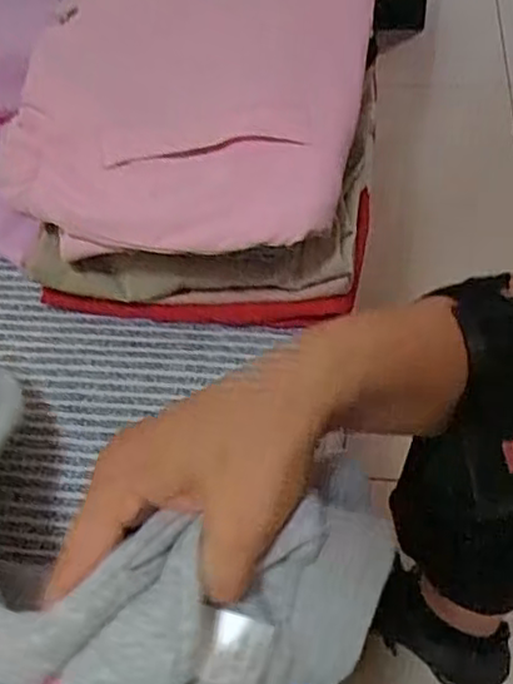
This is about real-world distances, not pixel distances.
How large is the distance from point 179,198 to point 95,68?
124 mm

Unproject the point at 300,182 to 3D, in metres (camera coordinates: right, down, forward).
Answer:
(0.023, -0.084, 0.385)

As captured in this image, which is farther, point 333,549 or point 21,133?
point 21,133

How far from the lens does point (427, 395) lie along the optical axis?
0.300m

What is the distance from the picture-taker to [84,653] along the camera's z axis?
10.08 inches

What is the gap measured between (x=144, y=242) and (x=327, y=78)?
0.156 metres

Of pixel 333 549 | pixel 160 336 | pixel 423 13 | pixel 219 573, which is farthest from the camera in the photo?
pixel 423 13

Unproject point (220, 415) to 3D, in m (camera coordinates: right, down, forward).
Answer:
(-0.013, 0.026, 0.261)

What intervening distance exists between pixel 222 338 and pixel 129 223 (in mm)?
100

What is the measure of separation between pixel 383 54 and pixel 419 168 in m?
0.309

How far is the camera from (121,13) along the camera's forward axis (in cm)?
48.8

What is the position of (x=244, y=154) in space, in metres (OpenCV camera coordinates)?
(-0.006, -0.099, 0.389)

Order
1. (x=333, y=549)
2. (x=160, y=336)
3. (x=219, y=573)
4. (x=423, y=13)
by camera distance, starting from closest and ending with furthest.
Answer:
(x=219, y=573)
(x=333, y=549)
(x=160, y=336)
(x=423, y=13)

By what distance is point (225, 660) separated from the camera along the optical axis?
27.3 centimetres

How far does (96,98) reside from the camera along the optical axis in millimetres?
441

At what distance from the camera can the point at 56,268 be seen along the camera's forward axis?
0.442 metres

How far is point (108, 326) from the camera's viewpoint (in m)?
0.472

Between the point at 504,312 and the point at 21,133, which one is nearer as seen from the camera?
the point at 504,312

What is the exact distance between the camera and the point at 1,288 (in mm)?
501

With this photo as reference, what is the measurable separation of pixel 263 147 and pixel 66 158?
0.362 ft

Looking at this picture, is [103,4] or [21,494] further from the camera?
[103,4]

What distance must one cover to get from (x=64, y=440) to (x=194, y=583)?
18.8cm

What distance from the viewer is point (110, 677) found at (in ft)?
0.828
